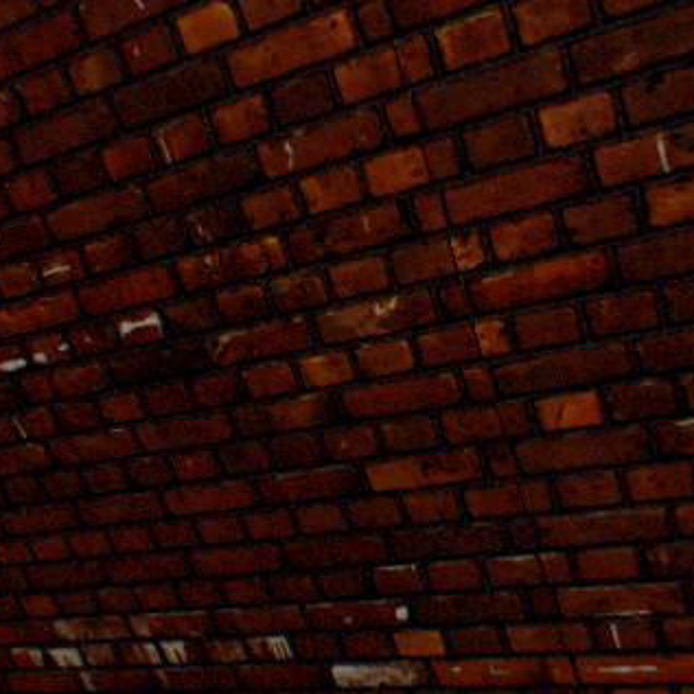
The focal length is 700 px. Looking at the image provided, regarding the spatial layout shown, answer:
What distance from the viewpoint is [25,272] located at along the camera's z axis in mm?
1926

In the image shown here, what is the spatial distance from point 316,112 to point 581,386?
2.66 ft

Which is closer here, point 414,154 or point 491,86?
point 491,86

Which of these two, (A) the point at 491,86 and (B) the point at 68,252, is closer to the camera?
(A) the point at 491,86

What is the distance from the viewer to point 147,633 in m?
2.26

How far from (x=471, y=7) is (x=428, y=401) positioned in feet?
2.75

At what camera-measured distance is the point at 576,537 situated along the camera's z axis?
62.7 inches

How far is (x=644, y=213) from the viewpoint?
1289mm

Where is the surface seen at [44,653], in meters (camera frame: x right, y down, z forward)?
(-0.97, 0.99, 2.48)

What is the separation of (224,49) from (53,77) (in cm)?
45

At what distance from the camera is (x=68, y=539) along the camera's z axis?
2236mm

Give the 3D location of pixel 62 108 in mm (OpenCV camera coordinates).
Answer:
(-654, -562, 1704)

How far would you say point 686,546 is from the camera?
59.0 inches

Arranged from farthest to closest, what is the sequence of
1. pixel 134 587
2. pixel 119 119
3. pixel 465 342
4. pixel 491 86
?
pixel 134 587 > pixel 119 119 > pixel 465 342 > pixel 491 86

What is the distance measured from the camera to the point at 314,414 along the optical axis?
1746 millimetres

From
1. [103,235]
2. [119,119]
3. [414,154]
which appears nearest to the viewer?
[414,154]

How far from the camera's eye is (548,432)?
1.53m

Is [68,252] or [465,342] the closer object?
[465,342]

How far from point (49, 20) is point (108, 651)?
184 cm

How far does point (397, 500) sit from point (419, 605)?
0.31m

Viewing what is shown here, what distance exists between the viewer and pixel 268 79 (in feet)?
4.88

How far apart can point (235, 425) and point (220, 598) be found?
575mm

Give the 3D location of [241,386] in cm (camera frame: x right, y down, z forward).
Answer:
(-25, 9, 180)
